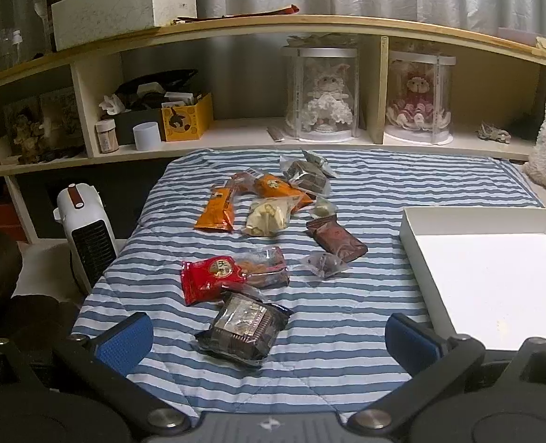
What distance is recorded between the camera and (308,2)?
2.883 ft

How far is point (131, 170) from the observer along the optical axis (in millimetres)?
846

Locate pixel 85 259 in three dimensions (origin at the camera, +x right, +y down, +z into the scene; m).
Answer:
(-0.387, 0.077, 0.654)

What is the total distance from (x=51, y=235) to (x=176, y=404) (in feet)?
3.042

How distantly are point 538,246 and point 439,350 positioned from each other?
569 mm

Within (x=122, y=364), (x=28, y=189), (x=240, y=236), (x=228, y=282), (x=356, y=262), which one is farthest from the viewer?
(x=28, y=189)

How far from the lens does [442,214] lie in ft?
1.660

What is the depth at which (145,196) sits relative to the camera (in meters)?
0.885

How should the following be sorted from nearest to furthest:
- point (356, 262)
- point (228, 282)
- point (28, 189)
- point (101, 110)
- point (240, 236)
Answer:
point (228, 282)
point (356, 262)
point (240, 236)
point (101, 110)
point (28, 189)

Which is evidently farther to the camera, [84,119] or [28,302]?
[84,119]

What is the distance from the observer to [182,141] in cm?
84.6

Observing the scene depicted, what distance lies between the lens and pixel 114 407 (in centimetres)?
6.1

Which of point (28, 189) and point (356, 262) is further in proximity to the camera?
point (28, 189)

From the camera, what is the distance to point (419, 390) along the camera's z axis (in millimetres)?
68

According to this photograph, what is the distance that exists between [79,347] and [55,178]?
98.1 cm

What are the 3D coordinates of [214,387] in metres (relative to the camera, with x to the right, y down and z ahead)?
(-0.056, 0.159, 0.309)

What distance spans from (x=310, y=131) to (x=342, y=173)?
0.179m

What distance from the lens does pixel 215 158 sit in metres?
0.732

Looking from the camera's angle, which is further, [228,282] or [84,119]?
[84,119]

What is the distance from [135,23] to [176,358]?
2.114ft

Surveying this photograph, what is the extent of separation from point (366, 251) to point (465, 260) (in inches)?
6.20

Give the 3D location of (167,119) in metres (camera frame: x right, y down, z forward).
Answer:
(-0.262, -0.255, 0.822)

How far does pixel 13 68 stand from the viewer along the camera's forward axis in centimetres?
66.8
